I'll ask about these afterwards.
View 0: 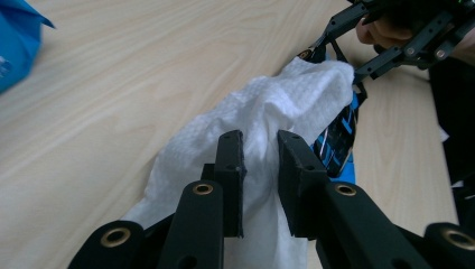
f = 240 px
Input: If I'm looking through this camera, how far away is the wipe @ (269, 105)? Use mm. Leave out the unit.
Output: 103
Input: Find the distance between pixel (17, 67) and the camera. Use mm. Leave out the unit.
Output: 132
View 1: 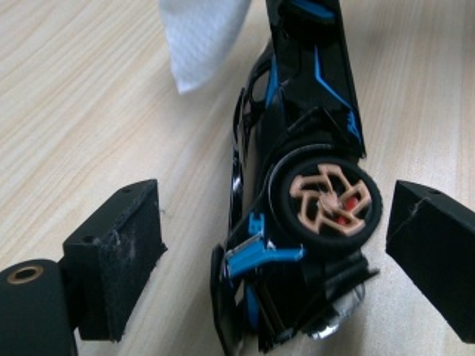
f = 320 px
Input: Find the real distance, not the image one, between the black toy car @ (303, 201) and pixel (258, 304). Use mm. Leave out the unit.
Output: 29
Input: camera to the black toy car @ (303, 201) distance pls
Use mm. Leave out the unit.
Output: 76
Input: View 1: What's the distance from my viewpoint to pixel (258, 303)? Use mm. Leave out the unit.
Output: 80
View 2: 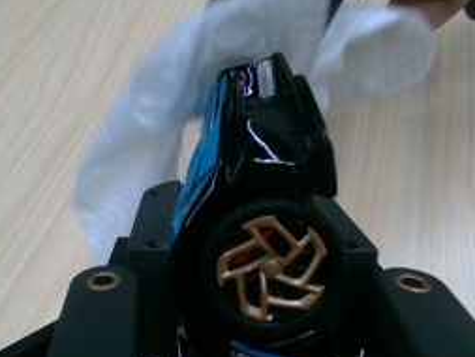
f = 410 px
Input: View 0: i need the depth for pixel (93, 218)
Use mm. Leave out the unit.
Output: 113
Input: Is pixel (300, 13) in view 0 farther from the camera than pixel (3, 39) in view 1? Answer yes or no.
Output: yes
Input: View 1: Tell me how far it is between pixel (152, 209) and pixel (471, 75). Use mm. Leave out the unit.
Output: 194
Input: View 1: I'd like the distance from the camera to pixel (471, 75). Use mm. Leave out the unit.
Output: 179
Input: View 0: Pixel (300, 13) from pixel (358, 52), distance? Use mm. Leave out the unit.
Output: 94
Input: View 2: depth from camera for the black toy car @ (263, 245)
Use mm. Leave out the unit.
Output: 72
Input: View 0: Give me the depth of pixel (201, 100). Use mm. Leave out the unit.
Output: 178
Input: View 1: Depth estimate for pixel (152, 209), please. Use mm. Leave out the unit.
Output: 88
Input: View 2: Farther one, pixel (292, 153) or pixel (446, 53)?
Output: pixel (446, 53)
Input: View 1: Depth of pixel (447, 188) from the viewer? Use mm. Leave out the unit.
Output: 140
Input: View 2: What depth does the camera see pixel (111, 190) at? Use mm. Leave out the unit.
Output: 131
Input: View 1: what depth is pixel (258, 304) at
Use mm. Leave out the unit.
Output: 80
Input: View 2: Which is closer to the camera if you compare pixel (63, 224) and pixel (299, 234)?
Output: pixel (299, 234)
